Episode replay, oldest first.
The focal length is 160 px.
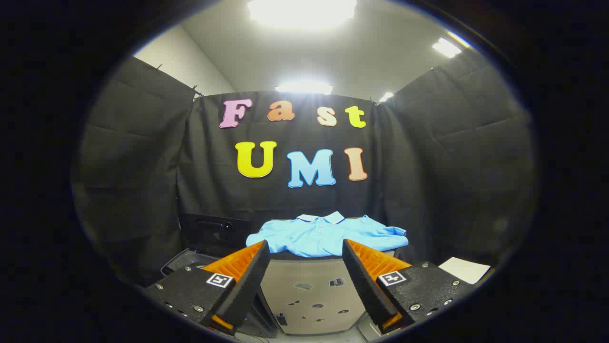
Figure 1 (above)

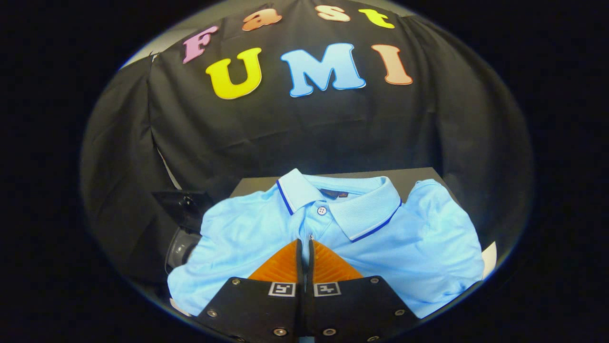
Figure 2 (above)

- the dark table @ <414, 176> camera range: 22.4cm
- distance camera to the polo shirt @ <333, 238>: 14.3cm
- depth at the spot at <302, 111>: 67.7cm
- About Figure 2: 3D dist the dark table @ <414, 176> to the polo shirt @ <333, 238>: 18.9cm
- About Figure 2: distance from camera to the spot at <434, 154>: 62.8cm
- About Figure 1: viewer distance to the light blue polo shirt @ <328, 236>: 38.1cm
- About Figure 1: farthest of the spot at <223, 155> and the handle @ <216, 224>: the spot at <223, 155>
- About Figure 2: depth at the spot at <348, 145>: 75.6cm
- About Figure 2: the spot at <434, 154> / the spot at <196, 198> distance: 101.5cm
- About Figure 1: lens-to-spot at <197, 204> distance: 89.6cm
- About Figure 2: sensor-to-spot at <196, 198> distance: 30.2cm
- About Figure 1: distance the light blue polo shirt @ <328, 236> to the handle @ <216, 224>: 45.3cm
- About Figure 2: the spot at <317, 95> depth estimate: 62.6cm
